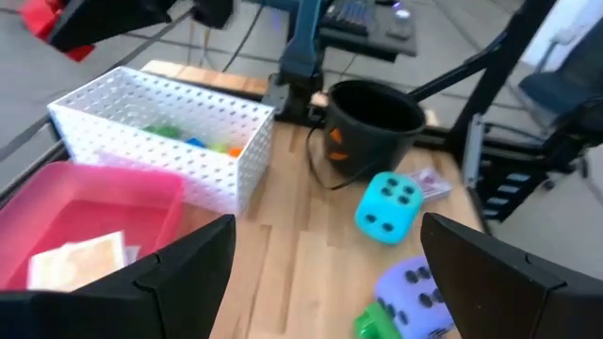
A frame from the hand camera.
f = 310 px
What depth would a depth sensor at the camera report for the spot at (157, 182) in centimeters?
43.6
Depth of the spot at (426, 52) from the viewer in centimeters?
283.1
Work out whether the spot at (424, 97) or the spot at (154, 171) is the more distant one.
spot at (424, 97)
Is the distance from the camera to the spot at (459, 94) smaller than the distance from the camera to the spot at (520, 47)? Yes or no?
No
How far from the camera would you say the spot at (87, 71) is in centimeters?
235.3
